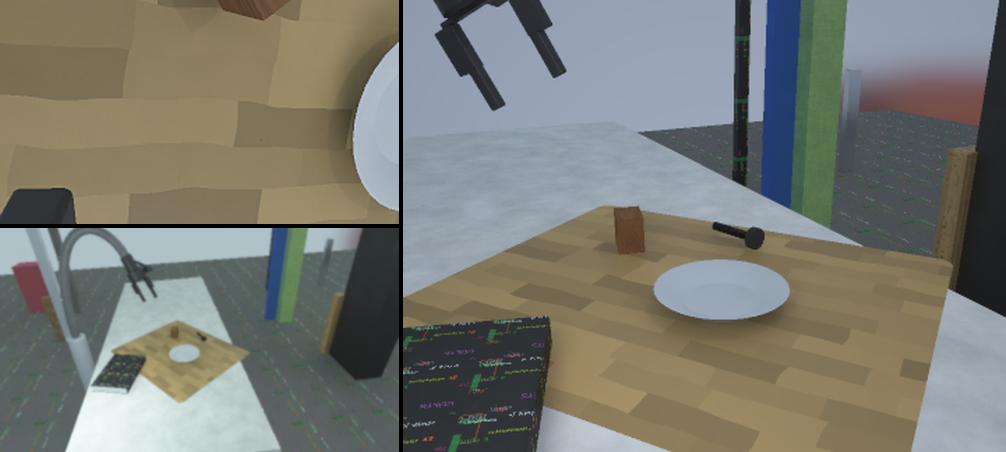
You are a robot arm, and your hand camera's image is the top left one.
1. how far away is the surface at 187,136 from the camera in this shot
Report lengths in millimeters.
357
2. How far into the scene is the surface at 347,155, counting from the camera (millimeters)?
417
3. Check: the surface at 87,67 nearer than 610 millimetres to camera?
Yep.
